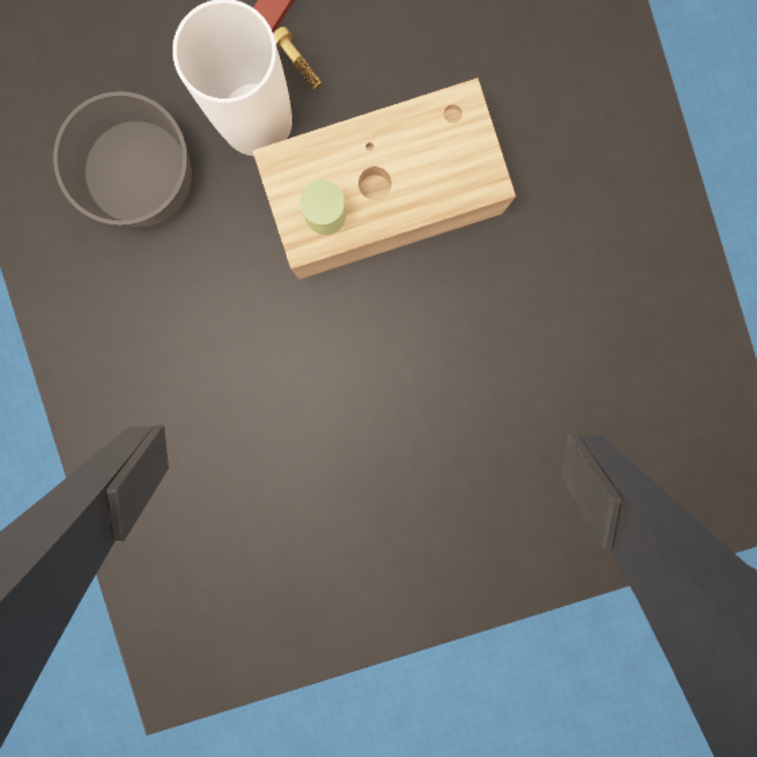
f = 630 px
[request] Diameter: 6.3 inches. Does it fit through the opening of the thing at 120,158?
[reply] no
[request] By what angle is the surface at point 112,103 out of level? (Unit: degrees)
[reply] 80°
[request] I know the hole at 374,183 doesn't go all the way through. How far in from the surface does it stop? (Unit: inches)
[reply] 0.7 inches
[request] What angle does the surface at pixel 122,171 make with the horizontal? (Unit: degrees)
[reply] 0°
